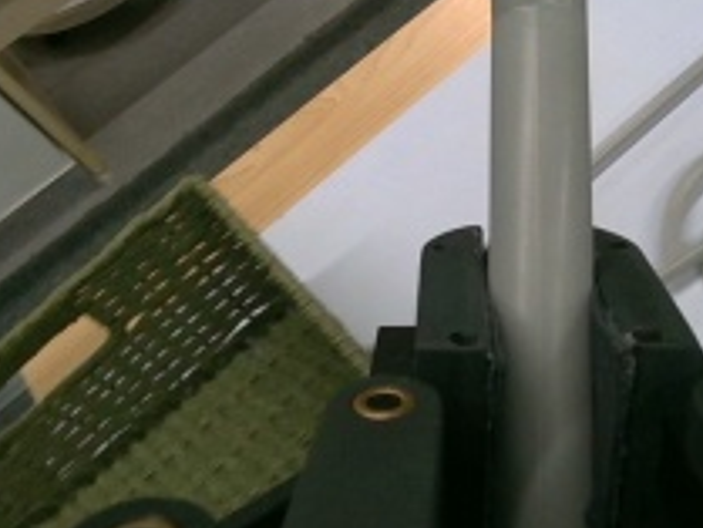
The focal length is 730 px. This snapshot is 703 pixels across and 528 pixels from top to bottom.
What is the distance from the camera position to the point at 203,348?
1.437 feet

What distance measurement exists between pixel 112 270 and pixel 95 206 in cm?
119.2

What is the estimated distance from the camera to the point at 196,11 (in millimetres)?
1737

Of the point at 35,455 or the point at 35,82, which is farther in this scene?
the point at 35,82

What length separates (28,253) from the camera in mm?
1490

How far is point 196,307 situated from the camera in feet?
1.380

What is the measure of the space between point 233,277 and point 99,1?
4.994 feet

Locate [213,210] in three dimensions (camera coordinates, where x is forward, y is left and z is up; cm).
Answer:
(37.8, 6.8, 2.7)

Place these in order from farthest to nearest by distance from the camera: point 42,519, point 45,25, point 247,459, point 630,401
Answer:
point 45,25, point 42,519, point 247,459, point 630,401

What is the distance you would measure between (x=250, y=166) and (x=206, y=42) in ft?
3.951

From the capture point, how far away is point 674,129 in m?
0.421

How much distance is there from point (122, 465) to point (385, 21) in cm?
124.2

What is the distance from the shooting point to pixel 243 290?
0.431m

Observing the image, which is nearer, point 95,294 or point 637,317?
point 637,317

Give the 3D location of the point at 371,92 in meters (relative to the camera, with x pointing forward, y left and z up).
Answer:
(0.552, -0.017, 0.130)

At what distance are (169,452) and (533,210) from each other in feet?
1.222

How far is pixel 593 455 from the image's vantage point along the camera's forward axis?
8.5cm

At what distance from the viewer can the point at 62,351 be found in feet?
1.543

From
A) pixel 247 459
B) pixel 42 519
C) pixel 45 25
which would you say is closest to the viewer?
pixel 247 459

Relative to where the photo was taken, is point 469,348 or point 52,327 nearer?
point 469,348

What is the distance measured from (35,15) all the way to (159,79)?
0.352 m

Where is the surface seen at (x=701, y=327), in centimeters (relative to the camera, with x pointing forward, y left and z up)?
(35.4, -17.9, -3.3)

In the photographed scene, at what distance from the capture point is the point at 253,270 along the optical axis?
0.424 metres
